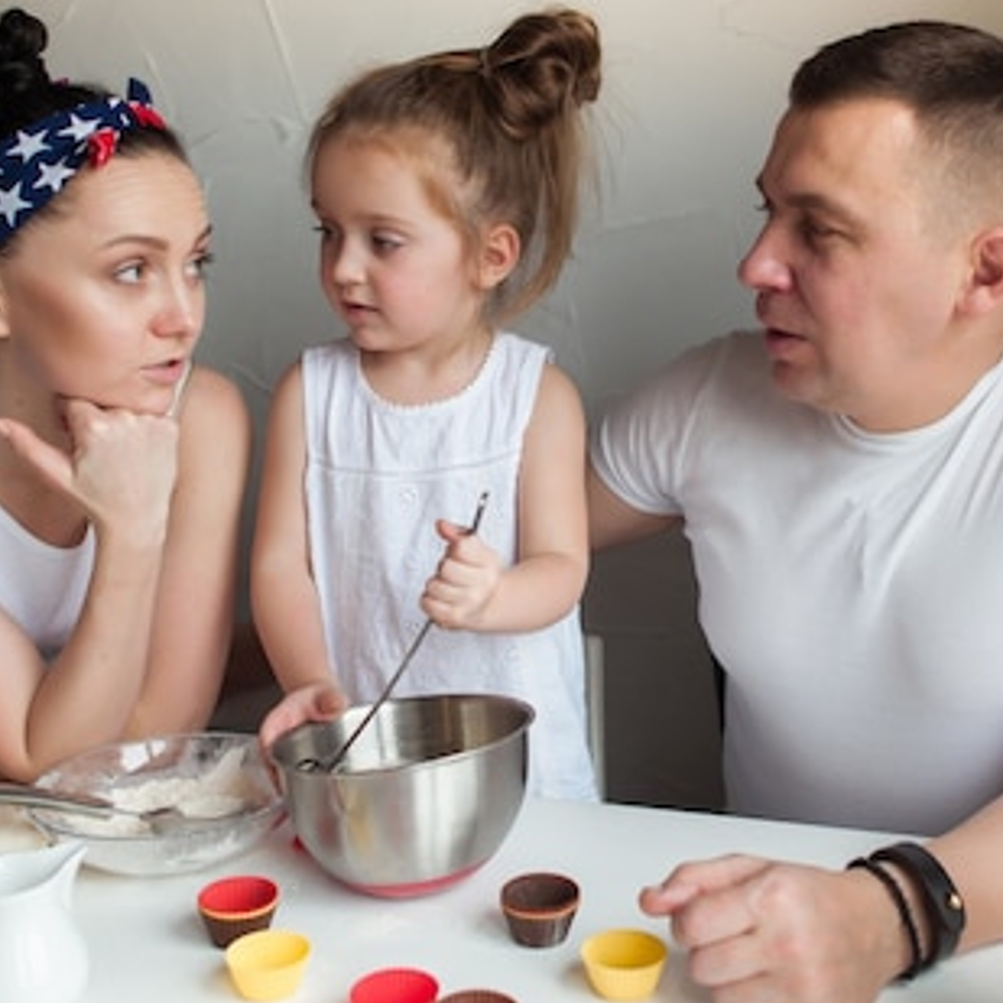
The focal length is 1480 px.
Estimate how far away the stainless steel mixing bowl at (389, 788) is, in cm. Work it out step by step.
Opposite edges: (273, 780), (528, 780)
Actual size ~ 17.7 cm
Size in pixels = 528 - 273 = 255 px
Distance = focal length * actual size / size in pixels = 1480 * 17.7 / 255 = 102.7 cm
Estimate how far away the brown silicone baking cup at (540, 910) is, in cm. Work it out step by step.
Opposite edges: (499, 905), (580, 905)
Actual size ~ 5.5 cm
Size in pixels = 580 - 499 = 81 px
Distance = focal length * actual size / size in pixels = 1480 * 5.5 / 81 = 100.5 cm
